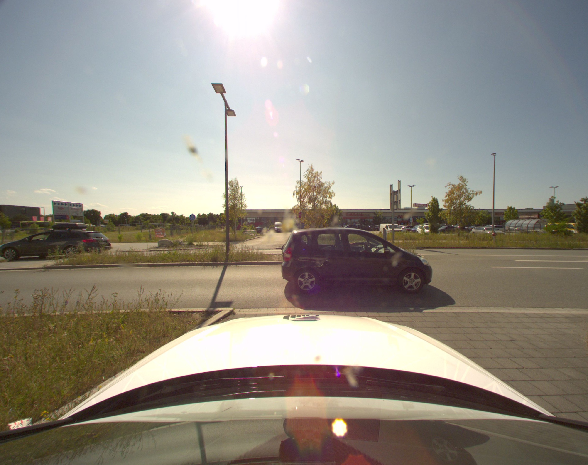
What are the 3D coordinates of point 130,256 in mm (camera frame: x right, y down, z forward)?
(-7159, 1062, 9414)

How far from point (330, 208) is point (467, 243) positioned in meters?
12.2

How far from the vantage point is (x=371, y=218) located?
2809 inches

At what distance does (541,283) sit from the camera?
19.0 feet

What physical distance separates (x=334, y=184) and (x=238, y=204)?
415 inches

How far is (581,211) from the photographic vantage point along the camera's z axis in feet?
84.4

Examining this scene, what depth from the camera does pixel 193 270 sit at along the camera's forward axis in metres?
7.82

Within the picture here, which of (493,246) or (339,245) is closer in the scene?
(339,245)

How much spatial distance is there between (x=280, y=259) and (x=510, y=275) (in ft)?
23.3

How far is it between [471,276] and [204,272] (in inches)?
332

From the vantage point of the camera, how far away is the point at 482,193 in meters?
21.0

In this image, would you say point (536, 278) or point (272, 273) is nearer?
point (272, 273)

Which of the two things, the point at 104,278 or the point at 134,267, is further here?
the point at 134,267

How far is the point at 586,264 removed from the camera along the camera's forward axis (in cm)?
840

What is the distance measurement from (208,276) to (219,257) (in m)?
2.60

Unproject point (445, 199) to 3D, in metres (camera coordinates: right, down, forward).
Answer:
(15.41, -3.26, 22.99)

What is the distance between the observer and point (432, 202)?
27.6 metres

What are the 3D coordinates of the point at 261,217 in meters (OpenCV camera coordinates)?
(-11.42, -4.29, 68.11)

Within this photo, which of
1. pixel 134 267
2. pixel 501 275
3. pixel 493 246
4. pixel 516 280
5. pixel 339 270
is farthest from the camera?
pixel 493 246

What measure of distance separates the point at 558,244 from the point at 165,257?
24.1 meters

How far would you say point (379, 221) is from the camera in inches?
2539

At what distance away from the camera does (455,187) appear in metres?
23.2

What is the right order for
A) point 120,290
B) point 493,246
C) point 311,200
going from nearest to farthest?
point 120,290
point 493,246
point 311,200
